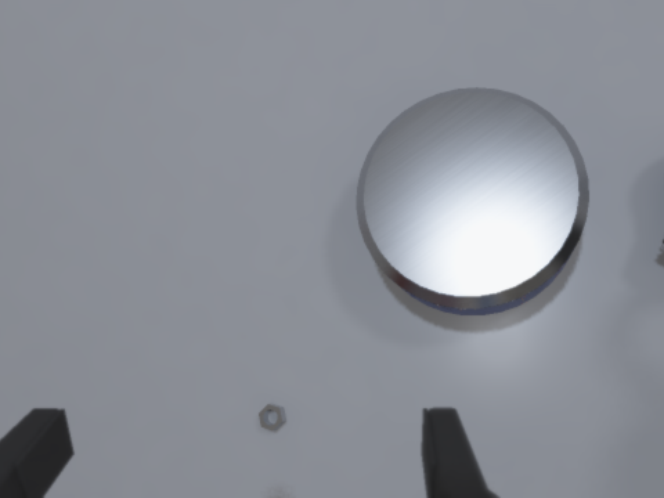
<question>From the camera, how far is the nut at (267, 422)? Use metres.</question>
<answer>Roughly 0.243m.</answer>
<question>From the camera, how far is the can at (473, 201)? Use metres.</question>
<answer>Roughly 0.205m.</answer>
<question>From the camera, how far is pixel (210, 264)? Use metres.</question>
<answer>Roughly 0.269m.</answer>
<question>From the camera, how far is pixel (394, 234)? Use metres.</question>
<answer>Roughly 0.211m.</answer>
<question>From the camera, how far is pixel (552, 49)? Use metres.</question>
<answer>Roughly 0.244m.</answer>
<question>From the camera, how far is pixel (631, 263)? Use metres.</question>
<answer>Roughly 0.217m.</answer>
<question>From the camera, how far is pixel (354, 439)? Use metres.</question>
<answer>Roughly 0.234m.</answer>
